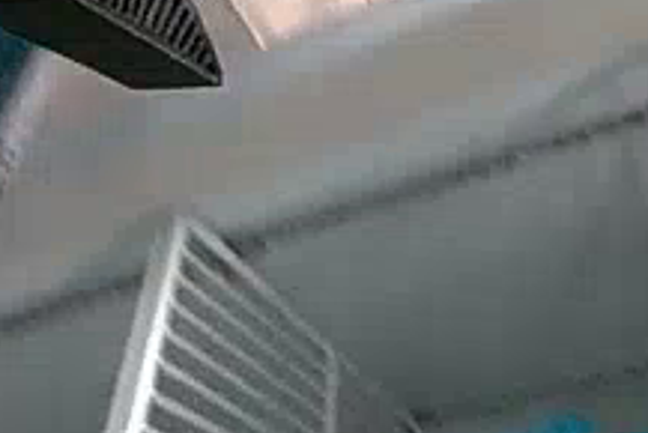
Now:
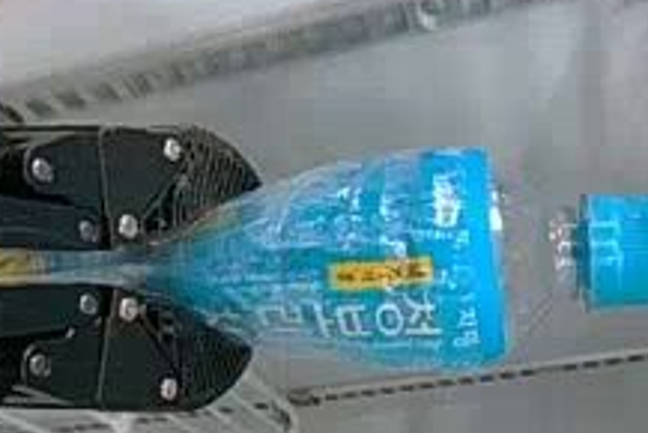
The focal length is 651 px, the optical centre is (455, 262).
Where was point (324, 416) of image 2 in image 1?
[441, 429]
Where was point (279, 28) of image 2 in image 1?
[433, 172]
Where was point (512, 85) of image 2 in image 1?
[578, 185]
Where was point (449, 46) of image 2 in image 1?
[538, 169]
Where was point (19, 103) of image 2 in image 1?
[265, 232]
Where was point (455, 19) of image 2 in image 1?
[541, 154]
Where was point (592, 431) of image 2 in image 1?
out of view
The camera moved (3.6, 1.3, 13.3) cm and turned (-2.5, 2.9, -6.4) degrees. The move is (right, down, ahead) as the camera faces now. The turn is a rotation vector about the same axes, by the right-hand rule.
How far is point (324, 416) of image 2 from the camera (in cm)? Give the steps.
In image 1: (441, 429)
Lens distortion: small
Without the rotation = (441, 429) rotated by (2.5, -2.9, 6.4) degrees = (391, 395)
Shift in x = 391 − 324 = 67 px
Pixels from centre = 391 − 455 = -64 px
Depth = (focal length × move right − pixels from centre × move ahead) / shift = (651 × 3.6 − (-64) × 13.3) / 67 = (2343.6 − (-851.2)) / 67 = 3194.8 / 67 = 47.7 cm
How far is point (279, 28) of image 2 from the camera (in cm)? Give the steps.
In image 1: (433, 172)
Lens distortion: small
Without the rotation = (433, 172) rotated by (2.5, -2.9, 6.4) degrees = (412, 139)
Shift in x = 412 − 279 = 133 px
Pixels from centre = 412 − 455 = -43 px
Depth = (focal length × move right − pixels from centre × move ahead) / shift = (651 × 3.6 − (-43) × 13.3) / 133 = (2343.6 − (-571.9)) / 133 = 2915.5 / 133 = 21.9 cm
